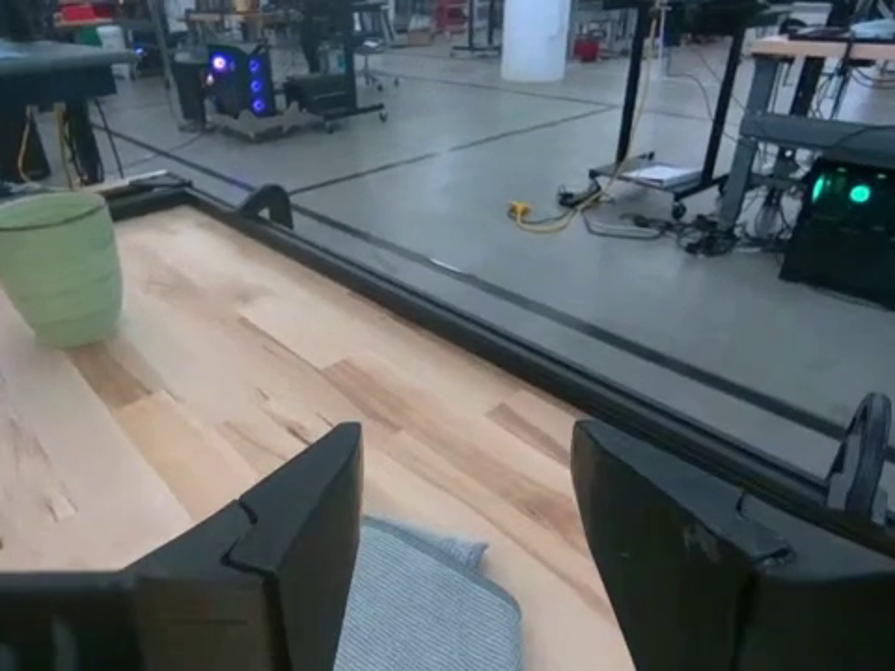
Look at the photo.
Input: Find the left/right offset of the green mug relative to the tips of the gripper. In cm, please. Roughly is fine. Number only. Positive means left.
Output: +27
Input: Work out where to send the fingers, relative to themselves, to reach the grey cloth near (431, 614). In cm, please. Roughly is fine. Number only. Count left and up and forward as positive.
Output: [+0, -14, +10]
Input: Along the approach vector, what's the offset from the TCP to the green mug (cm)? Roughly is fine. Number only.
Output: 32
